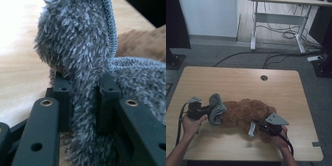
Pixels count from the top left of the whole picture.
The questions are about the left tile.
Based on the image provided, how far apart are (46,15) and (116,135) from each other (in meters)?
0.08

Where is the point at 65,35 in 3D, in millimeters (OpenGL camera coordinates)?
(-11, 29, -92)

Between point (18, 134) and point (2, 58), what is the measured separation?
0.534 feet

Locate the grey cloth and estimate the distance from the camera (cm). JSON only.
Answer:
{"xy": [87, 69], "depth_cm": 9.5}

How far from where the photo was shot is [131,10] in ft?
1.85

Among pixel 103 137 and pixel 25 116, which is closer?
pixel 103 137

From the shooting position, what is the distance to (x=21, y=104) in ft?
0.56

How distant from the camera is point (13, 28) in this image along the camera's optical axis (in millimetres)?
241

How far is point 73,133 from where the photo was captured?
88 millimetres

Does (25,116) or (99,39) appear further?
(25,116)

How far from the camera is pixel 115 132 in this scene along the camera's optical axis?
0.08 metres

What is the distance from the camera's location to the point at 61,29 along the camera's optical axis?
0.09 meters

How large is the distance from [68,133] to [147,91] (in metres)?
0.06

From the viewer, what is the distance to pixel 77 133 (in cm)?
8.7

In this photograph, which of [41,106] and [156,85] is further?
[156,85]

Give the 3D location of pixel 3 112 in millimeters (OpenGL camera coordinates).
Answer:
(-87, -32, -158)

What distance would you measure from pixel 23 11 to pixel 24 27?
51 millimetres

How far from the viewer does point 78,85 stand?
3.71 inches
